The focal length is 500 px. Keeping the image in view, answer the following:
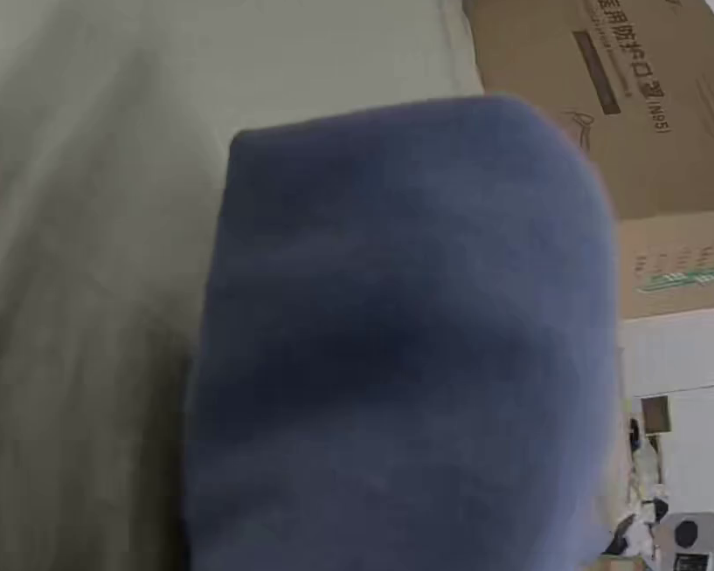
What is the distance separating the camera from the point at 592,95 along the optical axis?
2.525 feet

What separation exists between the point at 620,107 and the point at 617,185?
0.157 meters

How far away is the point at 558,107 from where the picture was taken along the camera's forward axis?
0.786 meters

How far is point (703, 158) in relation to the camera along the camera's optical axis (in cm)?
65.3

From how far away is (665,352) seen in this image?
2.750 m

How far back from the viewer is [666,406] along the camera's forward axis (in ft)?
8.669

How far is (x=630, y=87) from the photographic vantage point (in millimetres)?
743

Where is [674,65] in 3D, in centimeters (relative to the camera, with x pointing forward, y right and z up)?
(72.2, 54.4, 41.6)

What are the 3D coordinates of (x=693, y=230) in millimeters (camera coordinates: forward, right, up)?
(677, 528, 112)

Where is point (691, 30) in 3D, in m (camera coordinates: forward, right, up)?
(0.729, 0.605, 0.513)

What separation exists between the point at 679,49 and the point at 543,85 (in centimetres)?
27.4

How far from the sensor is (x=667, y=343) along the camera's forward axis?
9.066 feet

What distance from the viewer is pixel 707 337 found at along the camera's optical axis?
2.654 m

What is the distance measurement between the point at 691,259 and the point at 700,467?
2498 millimetres

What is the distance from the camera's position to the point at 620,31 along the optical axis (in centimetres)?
78.7
